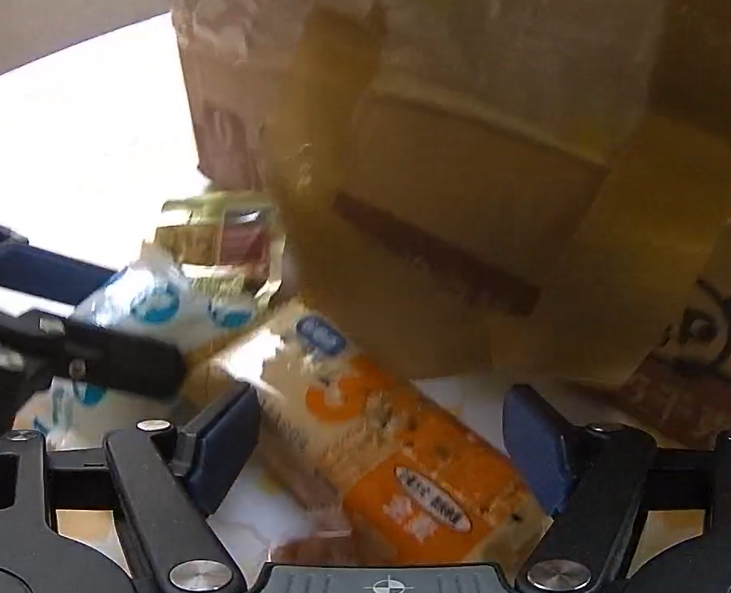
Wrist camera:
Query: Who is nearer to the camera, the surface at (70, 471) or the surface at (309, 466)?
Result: That's the surface at (70, 471).
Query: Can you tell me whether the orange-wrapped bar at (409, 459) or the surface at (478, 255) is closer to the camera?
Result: The orange-wrapped bar at (409, 459), it seems.
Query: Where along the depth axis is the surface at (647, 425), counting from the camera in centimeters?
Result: It's about 18.6 centimetres away.
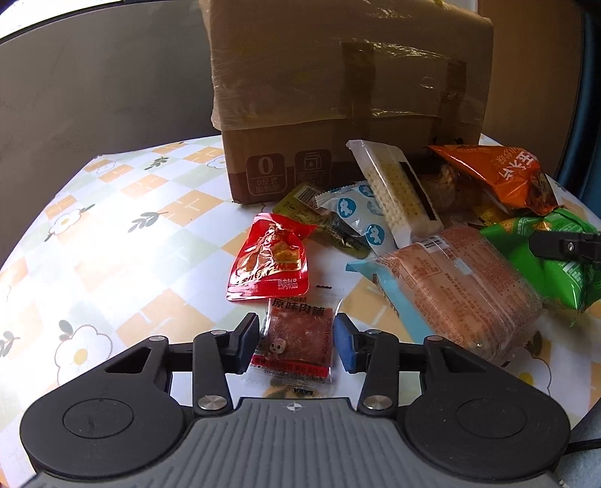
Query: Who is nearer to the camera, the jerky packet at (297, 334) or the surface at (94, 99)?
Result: That's the jerky packet at (297, 334).
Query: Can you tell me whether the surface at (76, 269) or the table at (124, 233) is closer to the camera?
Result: The surface at (76, 269), it seems.
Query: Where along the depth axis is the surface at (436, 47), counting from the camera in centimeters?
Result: It's about 17.8 centimetres away.
